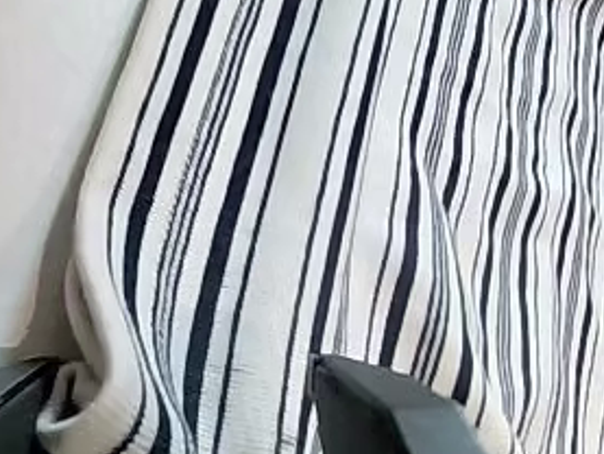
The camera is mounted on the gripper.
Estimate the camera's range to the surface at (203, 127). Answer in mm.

~129 millimetres

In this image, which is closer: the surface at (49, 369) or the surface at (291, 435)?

The surface at (49, 369)

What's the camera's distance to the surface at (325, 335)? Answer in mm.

~132 millimetres

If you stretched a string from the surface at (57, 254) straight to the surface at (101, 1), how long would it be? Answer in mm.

~50 millimetres

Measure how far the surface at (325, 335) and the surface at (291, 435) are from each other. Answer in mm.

~23 millimetres

